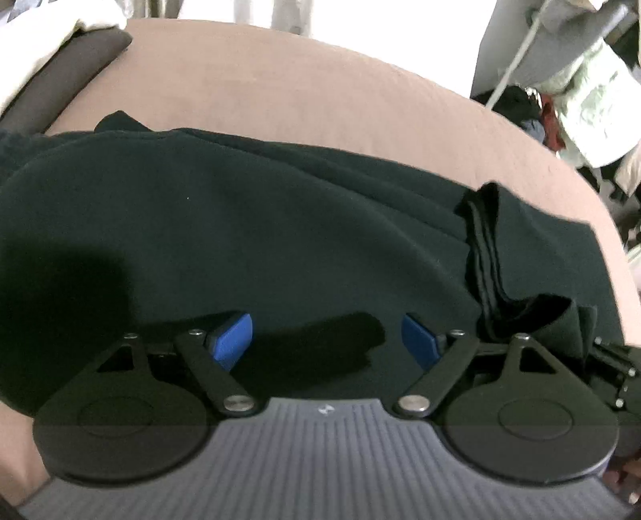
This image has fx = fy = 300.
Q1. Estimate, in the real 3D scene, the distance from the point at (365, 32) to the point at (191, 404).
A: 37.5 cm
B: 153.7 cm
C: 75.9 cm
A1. C: 75.9 cm

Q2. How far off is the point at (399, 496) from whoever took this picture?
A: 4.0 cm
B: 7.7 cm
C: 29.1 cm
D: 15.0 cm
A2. A: 4.0 cm

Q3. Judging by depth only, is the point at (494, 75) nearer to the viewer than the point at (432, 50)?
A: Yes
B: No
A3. B: No

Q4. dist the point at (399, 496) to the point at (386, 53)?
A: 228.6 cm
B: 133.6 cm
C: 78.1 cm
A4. C: 78.1 cm

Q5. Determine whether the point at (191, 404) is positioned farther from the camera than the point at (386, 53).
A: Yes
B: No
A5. B: No

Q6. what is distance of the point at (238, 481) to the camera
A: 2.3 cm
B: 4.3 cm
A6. B: 4.3 cm

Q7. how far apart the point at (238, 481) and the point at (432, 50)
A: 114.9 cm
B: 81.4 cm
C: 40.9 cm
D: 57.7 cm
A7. B: 81.4 cm

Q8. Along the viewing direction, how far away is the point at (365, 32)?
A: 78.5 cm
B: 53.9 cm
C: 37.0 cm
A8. B: 53.9 cm

